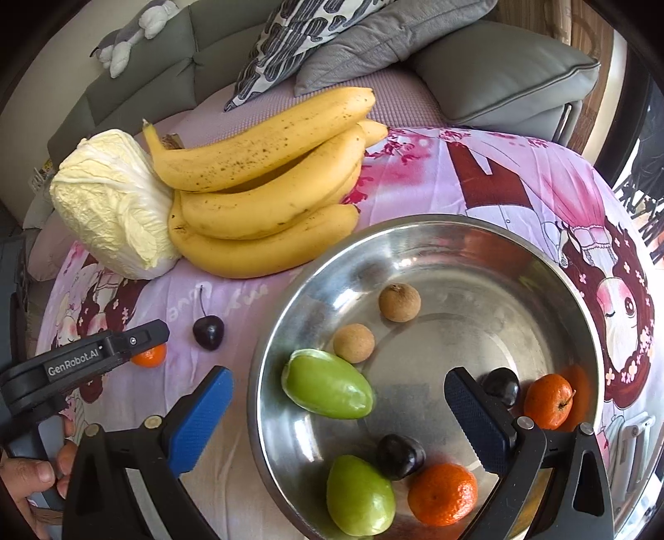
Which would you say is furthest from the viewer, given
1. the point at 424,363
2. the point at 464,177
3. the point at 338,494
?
the point at 464,177

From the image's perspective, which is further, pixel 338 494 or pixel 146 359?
pixel 146 359

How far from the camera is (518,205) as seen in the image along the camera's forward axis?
19.5 cm

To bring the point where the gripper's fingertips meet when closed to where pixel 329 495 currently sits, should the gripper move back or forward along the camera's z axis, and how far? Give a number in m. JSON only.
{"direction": "back", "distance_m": 0.018}

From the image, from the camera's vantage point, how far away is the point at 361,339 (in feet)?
0.496

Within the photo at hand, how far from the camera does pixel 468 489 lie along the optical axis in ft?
0.305

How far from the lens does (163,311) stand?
0.700ft

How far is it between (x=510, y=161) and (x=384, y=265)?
225 mm

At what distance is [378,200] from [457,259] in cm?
9.5

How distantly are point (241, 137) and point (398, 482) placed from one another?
0.253 metres

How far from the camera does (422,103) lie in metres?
0.306

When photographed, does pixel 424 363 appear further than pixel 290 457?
Yes

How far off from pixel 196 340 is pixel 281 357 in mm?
96

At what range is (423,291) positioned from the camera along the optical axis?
0.177m

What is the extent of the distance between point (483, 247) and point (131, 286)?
1.213 ft

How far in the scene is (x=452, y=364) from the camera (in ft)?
0.504

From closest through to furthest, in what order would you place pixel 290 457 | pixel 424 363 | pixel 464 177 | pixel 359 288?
pixel 290 457 → pixel 424 363 → pixel 359 288 → pixel 464 177

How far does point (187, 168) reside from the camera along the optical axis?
0.147 metres

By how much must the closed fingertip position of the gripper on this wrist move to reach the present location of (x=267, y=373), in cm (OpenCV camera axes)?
(-4.3, 1.2, 1.6)

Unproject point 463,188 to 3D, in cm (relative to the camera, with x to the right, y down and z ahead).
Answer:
(12.5, -10.2, 21.3)

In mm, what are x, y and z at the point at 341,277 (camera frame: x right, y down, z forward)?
(3, -10, 172)

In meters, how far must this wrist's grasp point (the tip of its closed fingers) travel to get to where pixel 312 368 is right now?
0.017

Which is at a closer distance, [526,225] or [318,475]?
[318,475]

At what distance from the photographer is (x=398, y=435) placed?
0.131 metres

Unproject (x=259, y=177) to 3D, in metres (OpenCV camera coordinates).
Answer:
(-0.060, -0.089, 0.177)

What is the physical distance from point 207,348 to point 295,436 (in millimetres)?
99

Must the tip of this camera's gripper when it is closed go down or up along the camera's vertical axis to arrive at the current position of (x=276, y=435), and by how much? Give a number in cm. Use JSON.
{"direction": "down", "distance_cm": 4.9}
